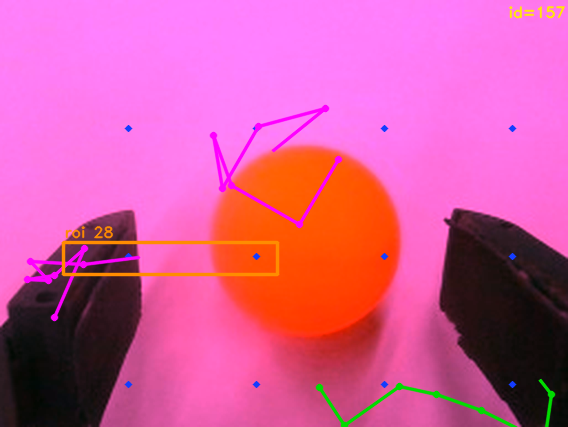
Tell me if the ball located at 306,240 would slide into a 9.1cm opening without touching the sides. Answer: yes
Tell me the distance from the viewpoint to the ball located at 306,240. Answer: 8.7cm
